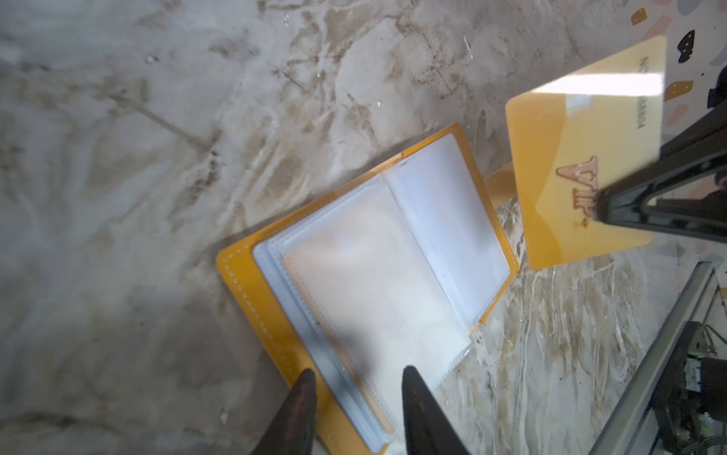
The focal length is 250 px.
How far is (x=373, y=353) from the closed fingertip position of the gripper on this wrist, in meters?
0.018

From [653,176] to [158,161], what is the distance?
0.197 meters

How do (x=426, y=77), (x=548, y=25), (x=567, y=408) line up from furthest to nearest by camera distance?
1. (x=548, y=25)
2. (x=567, y=408)
3. (x=426, y=77)

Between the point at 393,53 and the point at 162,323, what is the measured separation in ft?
0.575

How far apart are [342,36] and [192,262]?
0.434 ft

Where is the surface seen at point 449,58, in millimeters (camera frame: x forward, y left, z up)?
(184, -65, 121)

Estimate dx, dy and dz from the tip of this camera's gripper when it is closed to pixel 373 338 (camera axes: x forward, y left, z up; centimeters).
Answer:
(1.7, -0.7, 1.1)

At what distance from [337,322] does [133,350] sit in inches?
2.68

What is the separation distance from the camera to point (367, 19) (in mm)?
151

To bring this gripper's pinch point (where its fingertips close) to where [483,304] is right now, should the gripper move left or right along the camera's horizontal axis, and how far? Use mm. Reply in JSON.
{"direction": "right", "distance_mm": 76}

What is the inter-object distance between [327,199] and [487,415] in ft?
0.492

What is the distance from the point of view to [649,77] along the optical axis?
10.1 centimetres

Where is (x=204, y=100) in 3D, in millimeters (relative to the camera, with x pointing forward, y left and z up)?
(103, 62, 52)

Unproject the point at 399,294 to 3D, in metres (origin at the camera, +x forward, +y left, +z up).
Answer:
(0.120, -0.019, -0.024)

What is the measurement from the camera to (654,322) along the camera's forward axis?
300mm

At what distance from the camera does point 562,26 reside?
0.959 ft

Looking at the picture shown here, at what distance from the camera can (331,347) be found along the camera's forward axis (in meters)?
0.103

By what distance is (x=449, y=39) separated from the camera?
0.187 m

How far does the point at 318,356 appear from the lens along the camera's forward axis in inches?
3.96

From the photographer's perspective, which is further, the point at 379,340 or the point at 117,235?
the point at 379,340

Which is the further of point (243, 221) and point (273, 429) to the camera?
point (243, 221)

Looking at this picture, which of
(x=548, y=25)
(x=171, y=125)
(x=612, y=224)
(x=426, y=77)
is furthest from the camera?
(x=548, y=25)

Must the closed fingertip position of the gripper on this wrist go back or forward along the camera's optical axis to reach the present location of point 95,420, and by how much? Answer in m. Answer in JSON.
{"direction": "back", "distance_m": 0.018}

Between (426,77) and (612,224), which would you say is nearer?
(612,224)

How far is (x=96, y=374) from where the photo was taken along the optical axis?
78 millimetres

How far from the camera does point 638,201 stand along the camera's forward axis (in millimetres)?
113

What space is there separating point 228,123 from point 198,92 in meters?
0.015
